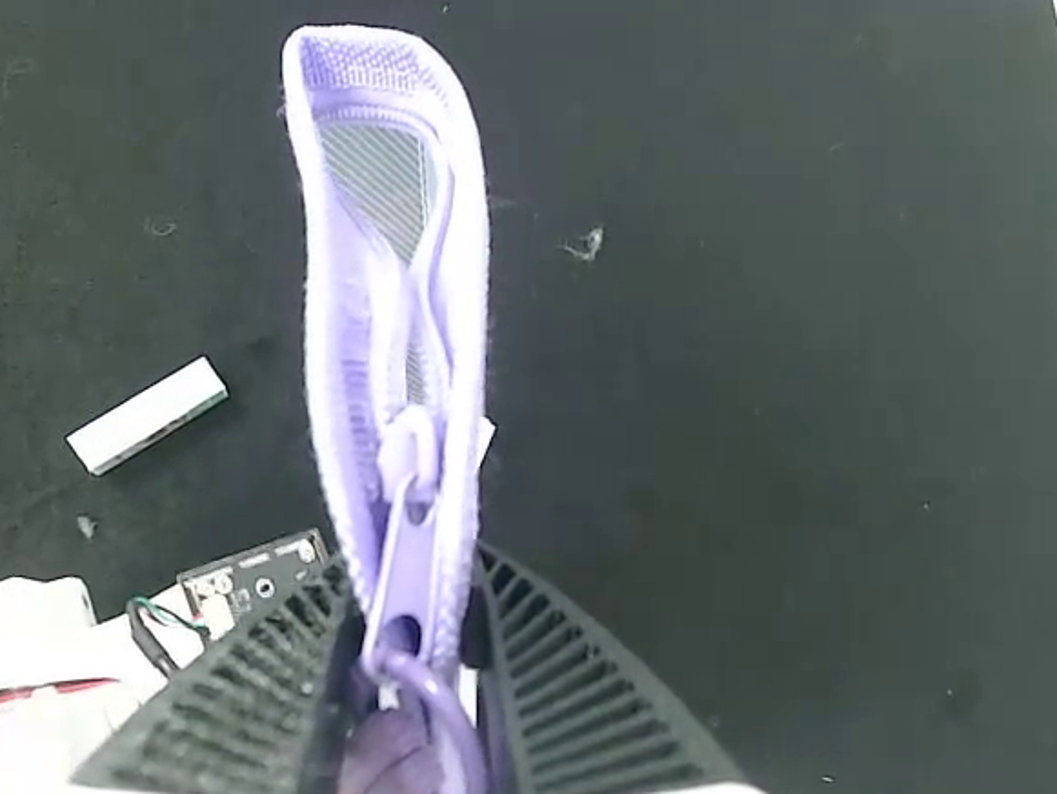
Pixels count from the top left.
What is the true length of the block, not its size in pixels? 60 mm.
I'm curious how wide the block is. 20 mm.
Need depth of the block from the camera. 318 mm.
